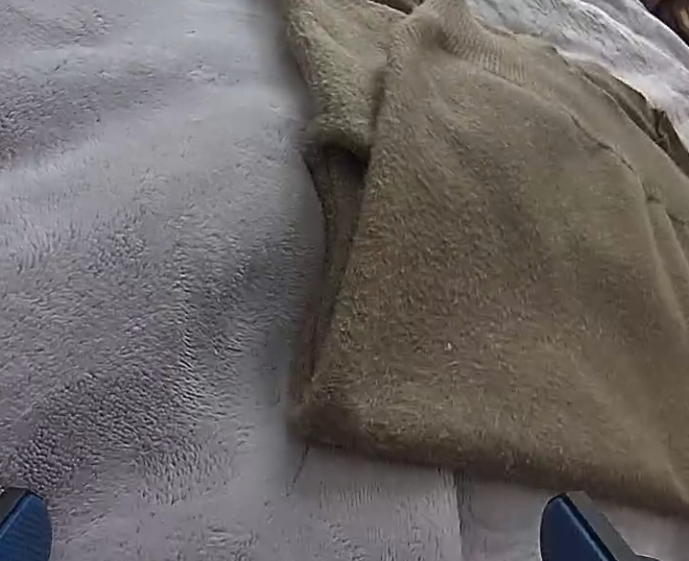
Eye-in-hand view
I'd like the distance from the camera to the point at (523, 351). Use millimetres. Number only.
193
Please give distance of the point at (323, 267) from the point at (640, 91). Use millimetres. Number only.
372
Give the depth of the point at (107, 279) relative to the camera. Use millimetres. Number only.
130
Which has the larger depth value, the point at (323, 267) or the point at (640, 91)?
point at (640, 91)
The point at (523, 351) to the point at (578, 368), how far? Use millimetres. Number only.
29
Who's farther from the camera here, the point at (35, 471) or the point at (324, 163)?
point at (324, 163)
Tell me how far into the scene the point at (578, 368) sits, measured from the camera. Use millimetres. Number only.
204
